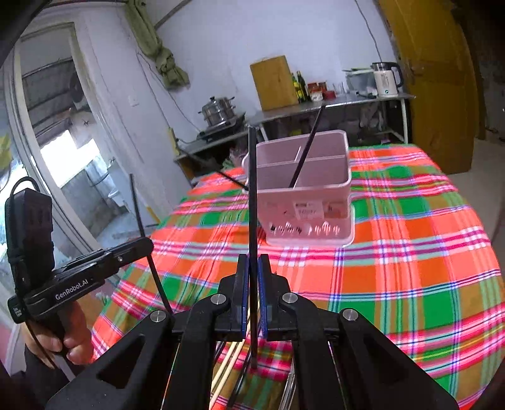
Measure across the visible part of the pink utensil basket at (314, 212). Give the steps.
True size ≈ 17.0 cm
Edge pixels: (299, 135), (308, 246)
Size in the image = √((308 − 299)² + (246 − 135)²) = 111 px
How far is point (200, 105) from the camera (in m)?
1.60
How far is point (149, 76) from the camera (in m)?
1.14
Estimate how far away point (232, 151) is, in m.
1.41
